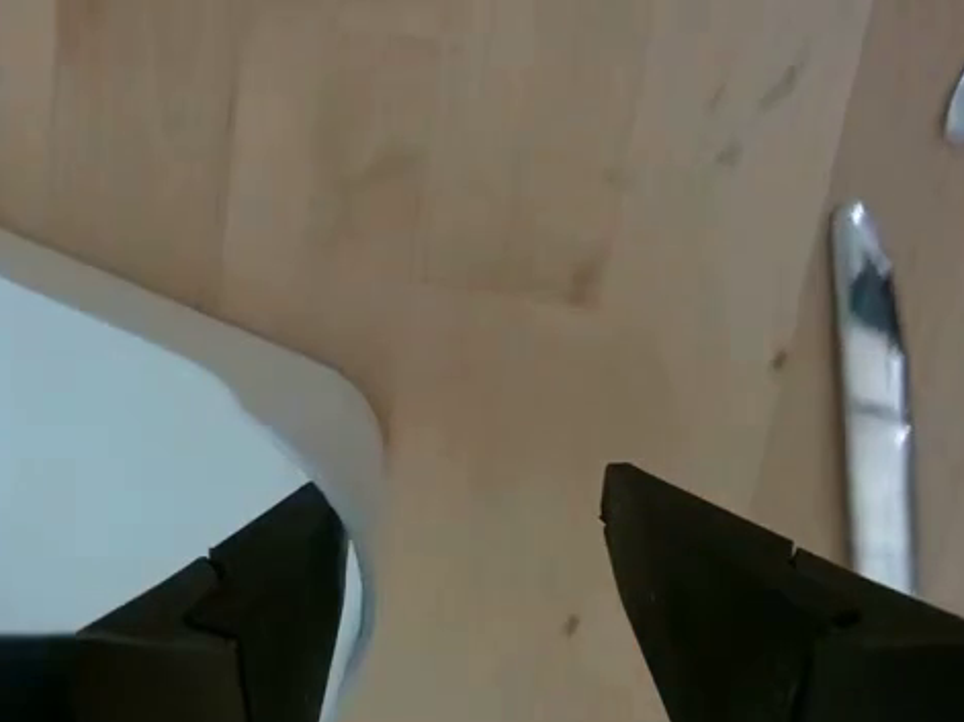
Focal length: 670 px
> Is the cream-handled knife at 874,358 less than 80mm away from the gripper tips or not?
No
